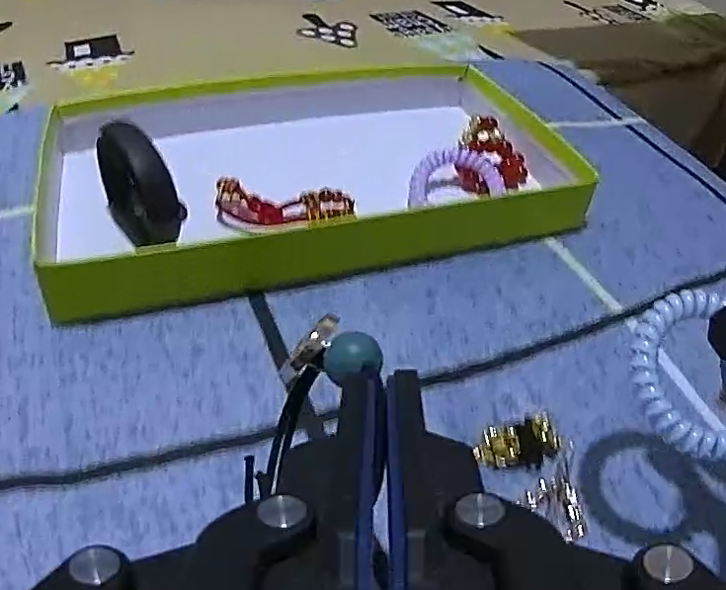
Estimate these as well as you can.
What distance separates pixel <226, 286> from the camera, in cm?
25.5cm
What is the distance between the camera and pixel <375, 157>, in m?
0.355m
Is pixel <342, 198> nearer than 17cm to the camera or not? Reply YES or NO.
NO
